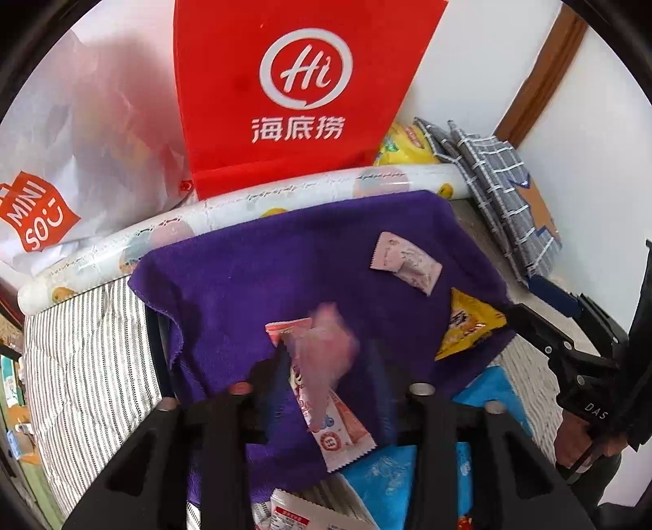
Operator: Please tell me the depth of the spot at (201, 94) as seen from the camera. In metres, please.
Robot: 0.145 metres.
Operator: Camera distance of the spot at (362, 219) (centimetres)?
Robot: 26.8 centimetres.
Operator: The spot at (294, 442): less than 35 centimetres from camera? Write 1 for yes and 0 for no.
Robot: 1
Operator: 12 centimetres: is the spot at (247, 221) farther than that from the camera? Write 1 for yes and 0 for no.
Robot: 1
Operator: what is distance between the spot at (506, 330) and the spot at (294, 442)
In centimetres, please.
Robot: 23.3 centimetres.
